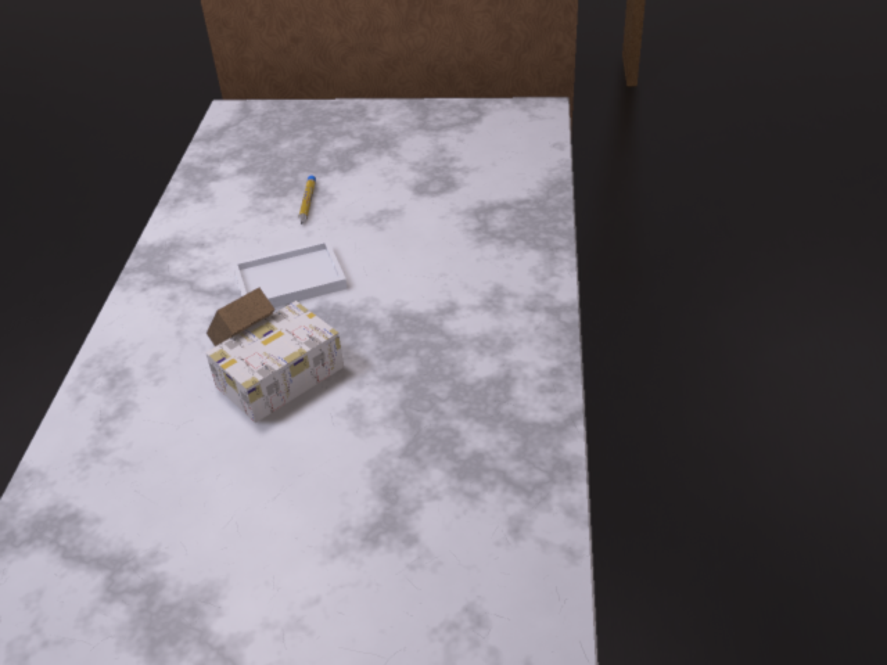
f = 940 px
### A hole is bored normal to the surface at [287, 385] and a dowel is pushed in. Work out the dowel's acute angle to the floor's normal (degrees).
90

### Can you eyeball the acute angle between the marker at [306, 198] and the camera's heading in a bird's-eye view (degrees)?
4

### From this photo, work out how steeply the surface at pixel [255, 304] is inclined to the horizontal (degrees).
37

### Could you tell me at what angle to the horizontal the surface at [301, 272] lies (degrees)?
0

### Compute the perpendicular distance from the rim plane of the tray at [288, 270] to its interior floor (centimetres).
0.9

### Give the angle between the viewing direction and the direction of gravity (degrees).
48

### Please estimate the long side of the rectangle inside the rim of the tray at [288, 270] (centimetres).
10.5

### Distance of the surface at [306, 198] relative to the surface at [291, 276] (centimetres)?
15.2

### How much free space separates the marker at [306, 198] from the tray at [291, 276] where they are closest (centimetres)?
5.7

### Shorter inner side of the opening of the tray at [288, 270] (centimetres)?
7.1

